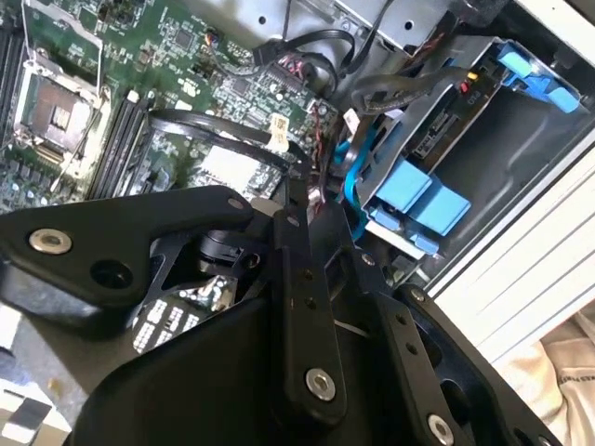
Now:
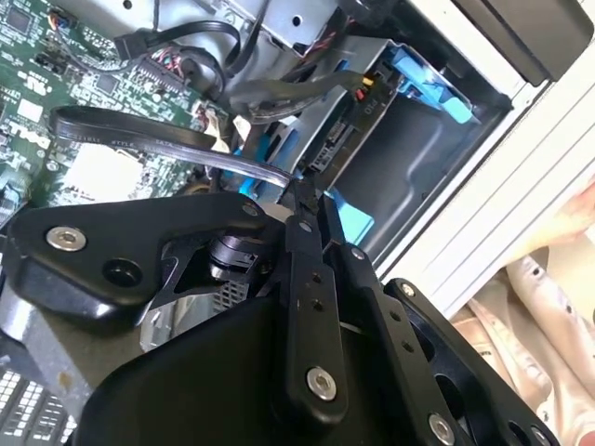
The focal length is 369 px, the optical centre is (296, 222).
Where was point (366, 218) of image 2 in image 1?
[462, 203]
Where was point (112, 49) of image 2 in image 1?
[247, 58]
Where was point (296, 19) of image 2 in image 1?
[408, 23]
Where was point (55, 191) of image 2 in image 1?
[193, 174]
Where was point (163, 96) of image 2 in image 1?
[284, 95]
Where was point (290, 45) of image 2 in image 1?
[401, 47]
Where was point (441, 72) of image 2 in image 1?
[548, 65]
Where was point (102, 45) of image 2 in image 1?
[240, 55]
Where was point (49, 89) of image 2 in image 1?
[198, 92]
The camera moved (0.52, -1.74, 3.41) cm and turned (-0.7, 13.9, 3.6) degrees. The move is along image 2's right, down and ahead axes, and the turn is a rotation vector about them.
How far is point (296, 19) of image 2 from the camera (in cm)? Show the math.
Same point in image 1: (408, 23)
Lens distortion: small
With the camera's turn undone = (408, 23) rotated by (0.7, -13.9, -3.6) degrees = (303, 21)
Disparity in x = 303 - 296 = 7 px, too small to triangulate
Depth by eye ≈ 19.8 cm
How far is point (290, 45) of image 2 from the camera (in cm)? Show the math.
Same point in image 1: (401, 47)
Lens distortion: small
With the camera's turn undone = (401, 47) rotated by (0.7, -13.9, -3.6) degrees = (298, 44)
Disparity in x = 298 - 290 = 8 px, too small to triangulate
Depth by eye ≈ 20.3 cm
